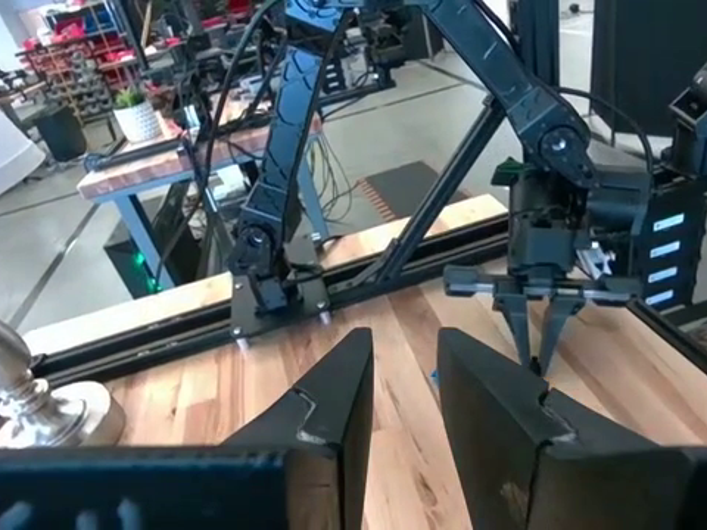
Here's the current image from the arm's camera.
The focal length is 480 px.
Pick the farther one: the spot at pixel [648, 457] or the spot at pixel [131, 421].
The spot at pixel [131, 421].
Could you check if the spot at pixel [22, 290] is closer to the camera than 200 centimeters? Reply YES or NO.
NO.
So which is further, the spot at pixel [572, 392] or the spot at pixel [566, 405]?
The spot at pixel [572, 392].
